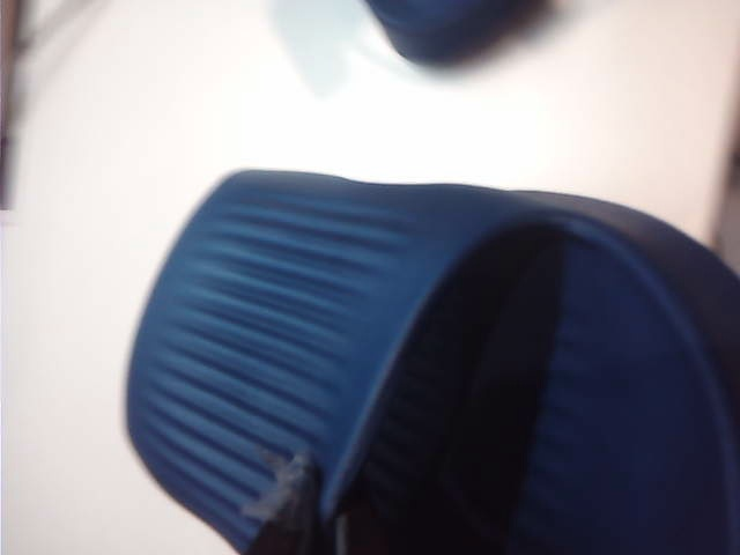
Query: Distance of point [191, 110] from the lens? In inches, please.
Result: About 14 inches
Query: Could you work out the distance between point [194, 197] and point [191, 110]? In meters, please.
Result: About 0.06 meters
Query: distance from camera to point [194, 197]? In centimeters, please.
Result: About 34 centimeters
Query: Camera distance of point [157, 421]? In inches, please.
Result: About 4 inches
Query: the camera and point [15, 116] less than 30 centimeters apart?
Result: No
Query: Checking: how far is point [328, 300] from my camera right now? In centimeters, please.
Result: About 10 centimeters
